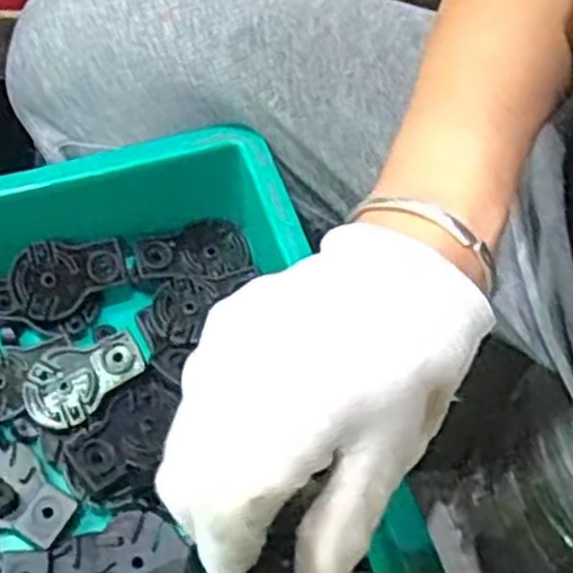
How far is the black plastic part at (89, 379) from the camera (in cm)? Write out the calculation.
Edge pixels: (30, 418), (128, 333)
Actual size ≈ 6.8 cm
Size in the image = sqrt((128 - 30)^2 + (418 - 333)^2) = 130 px
Focal length ≈ 850 px
Depth = focal length * actual size / size in the image = 850 * 6.8 / 130 = 44.5 cm
